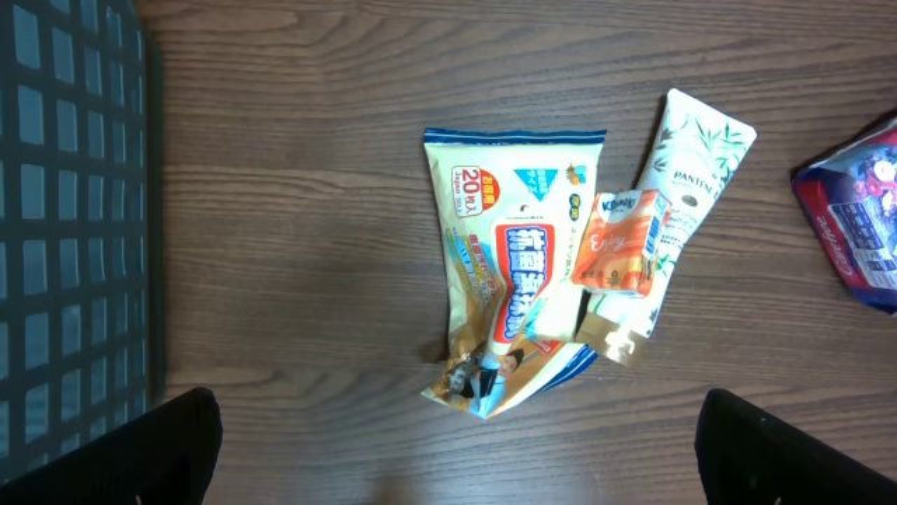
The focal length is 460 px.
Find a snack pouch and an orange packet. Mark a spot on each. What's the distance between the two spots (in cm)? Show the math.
Snack pouch: pixel (515, 176), depth ≈ 32.8 cm
Orange packet: pixel (614, 267), depth ≈ 32.9 cm
Difference across the image ≈ 9.8 cm
Depth difference = 32.9 − 32.8 = 0.1 cm
Total distance = √(difference across the image² + depth difference²) = √(9.8² + 0.1²) = 9.8 cm
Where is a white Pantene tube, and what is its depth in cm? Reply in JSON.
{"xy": [702, 142], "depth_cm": 34.1}
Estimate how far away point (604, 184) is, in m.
0.36
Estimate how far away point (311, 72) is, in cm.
35.5
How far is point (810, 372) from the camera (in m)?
0.38
